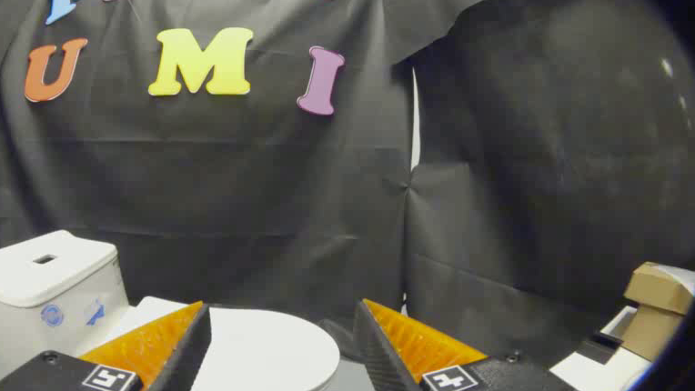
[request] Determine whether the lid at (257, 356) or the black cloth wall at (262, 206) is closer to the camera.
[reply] The lid
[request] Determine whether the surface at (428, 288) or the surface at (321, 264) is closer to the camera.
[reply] The surface at (428, 288)
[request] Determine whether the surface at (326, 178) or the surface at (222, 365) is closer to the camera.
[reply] The surface at (222, 365)
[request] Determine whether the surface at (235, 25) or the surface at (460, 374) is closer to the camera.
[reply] The surface at (460, 374)
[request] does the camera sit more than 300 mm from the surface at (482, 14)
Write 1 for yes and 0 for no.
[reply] 1
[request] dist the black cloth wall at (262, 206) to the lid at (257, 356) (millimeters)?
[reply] 726 mm
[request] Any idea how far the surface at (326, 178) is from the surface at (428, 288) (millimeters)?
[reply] 622 mm
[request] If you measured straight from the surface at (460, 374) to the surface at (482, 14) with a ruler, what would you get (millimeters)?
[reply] 858 mm
